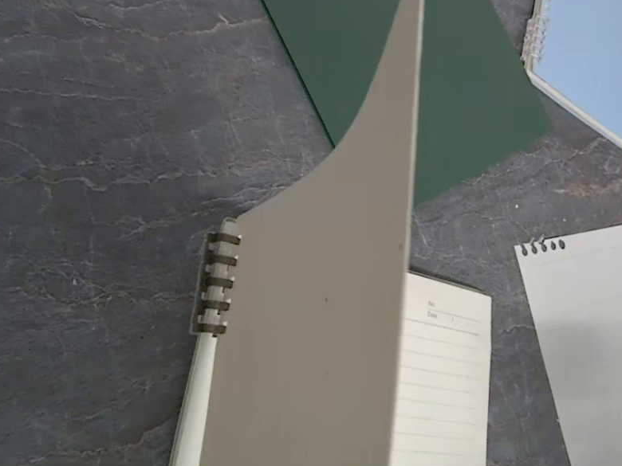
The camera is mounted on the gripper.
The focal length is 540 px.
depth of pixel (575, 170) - 40 centimeters
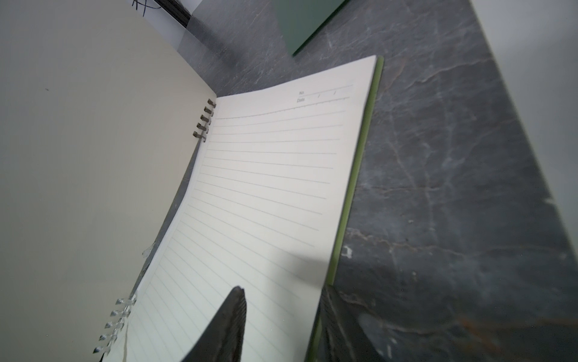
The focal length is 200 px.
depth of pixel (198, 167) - 23 centimeters
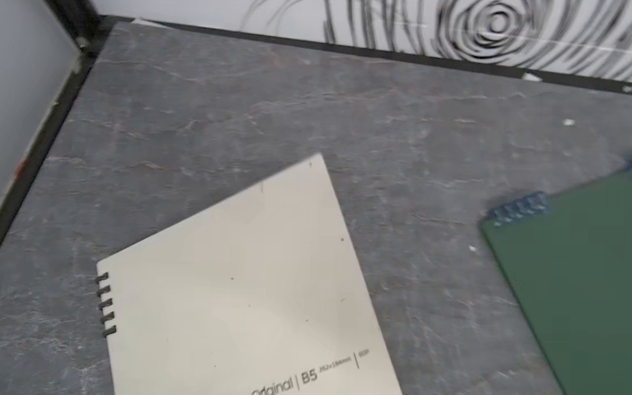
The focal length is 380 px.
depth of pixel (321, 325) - 26 centimeters
